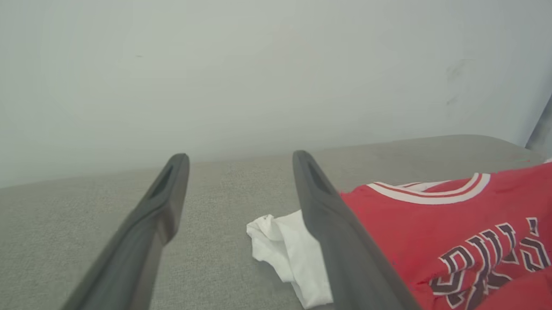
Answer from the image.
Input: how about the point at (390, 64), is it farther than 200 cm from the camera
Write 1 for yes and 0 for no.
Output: 0
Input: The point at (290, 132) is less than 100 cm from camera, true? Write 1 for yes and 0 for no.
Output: 1
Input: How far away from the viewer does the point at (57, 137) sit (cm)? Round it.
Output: Maybe 49 cm.
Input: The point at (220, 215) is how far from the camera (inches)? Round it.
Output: Somewhere near 13 in.
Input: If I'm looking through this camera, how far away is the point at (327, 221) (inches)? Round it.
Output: 3 in.
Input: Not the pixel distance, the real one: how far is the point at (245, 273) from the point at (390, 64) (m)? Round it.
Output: roughly 0.64 m
